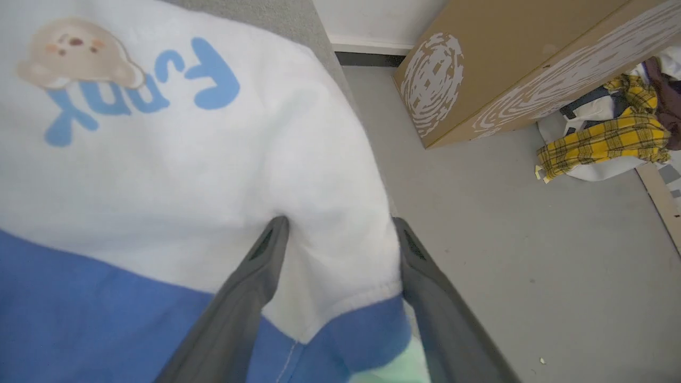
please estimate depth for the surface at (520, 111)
Approx. 0.651 m.
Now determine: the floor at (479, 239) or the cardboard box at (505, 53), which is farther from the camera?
The floor.
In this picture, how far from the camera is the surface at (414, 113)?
Approx. 0.684 m.
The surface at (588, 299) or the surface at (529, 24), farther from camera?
The surface at (588, 299).
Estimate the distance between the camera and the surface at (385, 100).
Approx. 0.700 m.
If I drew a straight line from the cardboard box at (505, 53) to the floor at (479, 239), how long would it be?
Approx. 0.409 m.
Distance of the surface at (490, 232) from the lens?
Approx. 0.658 m.
